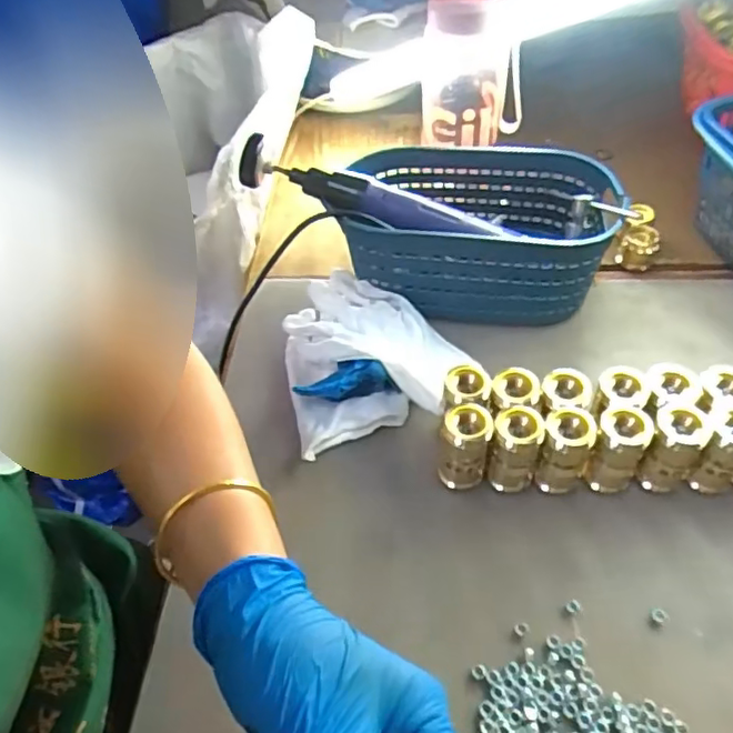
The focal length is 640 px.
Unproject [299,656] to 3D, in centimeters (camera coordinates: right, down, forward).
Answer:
(-2.6, 11.0, 24.1)

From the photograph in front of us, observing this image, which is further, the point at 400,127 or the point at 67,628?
the point at 400,127

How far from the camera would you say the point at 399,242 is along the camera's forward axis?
49.9 centimetres

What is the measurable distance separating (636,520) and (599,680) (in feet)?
0.36

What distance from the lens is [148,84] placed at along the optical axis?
0.71m

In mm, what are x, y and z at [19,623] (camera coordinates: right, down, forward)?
(-142, 105, 259)

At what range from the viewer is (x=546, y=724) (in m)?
0.34

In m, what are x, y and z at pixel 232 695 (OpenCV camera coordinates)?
(-0.055, 0.135, 0.261)

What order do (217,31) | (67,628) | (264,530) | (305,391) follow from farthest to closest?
(217,31), (305,391), (67,628), (264,530)

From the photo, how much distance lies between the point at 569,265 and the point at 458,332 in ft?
0.36

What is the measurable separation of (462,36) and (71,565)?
0.50 metres

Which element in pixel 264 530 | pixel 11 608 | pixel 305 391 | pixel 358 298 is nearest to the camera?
pixel 11 608

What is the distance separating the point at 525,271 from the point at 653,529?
20.7 cm

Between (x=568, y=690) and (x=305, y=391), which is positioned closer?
(x=568, y=690)

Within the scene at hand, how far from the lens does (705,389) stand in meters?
0.42

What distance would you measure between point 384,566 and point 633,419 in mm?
183

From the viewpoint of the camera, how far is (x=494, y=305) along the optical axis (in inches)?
20.32

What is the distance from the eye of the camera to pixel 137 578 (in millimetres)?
448

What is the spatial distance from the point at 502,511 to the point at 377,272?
0.711ft

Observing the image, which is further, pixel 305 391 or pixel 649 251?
pixel 649 251

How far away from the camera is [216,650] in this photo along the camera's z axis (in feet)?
0.87

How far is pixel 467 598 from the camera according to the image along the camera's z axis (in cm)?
39.0

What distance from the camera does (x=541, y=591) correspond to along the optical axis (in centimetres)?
39.3
